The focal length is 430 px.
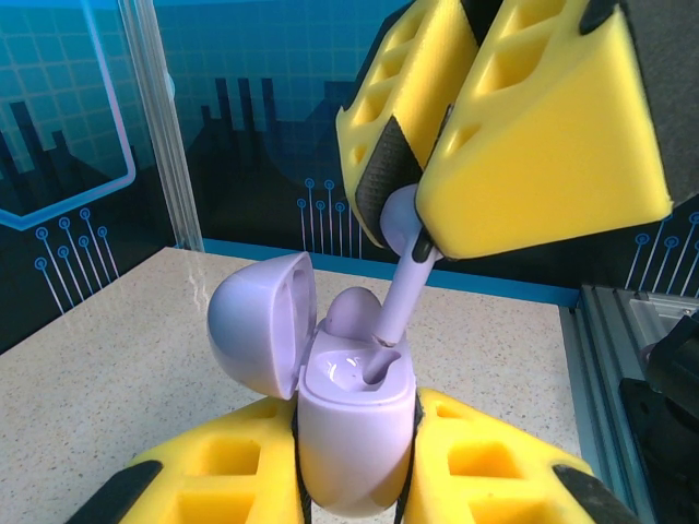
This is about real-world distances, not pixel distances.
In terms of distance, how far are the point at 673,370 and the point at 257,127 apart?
2.129 feet

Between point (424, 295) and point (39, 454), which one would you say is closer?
point (39, 454)

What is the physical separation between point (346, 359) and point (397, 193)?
3.3 centimetres

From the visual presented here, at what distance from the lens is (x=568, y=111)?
0.062m

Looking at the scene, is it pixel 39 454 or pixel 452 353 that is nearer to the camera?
pixel 39 454

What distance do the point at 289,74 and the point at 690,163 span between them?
0.667 meters

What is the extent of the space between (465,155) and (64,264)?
724 mm

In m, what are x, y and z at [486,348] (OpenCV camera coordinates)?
(0.175, 0.112, 0.541)

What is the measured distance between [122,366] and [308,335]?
539 millimetres

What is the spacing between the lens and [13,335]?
0.577 metres

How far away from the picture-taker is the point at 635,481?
14.70 inches

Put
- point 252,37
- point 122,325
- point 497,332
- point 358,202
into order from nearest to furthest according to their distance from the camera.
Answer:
point 358,202 < point 497,332 < point 122,325 < point 252,37

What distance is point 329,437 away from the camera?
6.8cm

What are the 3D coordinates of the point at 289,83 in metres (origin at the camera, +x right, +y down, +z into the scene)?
(-0.094, -0.280, 0.668)

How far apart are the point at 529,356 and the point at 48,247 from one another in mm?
677

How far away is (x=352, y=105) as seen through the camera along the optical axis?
0.348ft

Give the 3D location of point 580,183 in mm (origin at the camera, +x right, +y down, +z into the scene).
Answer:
(37, -12, 67)

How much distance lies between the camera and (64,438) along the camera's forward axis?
43.8cm

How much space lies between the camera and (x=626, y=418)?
437 mm

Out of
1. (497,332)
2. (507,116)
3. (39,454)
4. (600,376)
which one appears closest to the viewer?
(507,116)

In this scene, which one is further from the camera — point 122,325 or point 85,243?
point 85,243

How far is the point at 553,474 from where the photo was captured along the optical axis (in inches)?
2.39

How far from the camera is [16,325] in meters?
0.580
